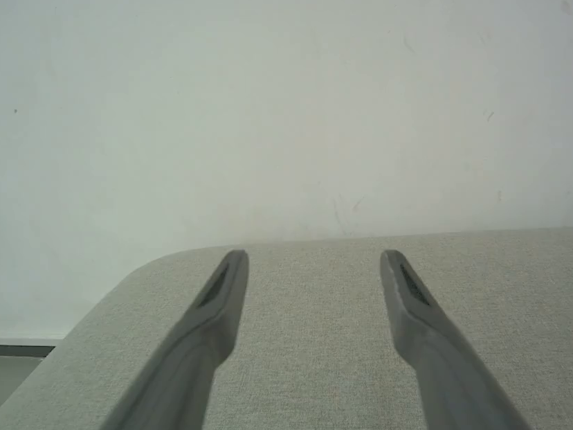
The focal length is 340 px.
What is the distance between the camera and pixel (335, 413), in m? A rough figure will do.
0.22
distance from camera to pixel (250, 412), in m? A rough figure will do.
0.23
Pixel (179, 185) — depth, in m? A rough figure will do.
0.61
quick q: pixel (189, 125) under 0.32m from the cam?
no
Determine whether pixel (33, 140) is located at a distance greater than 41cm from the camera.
yes
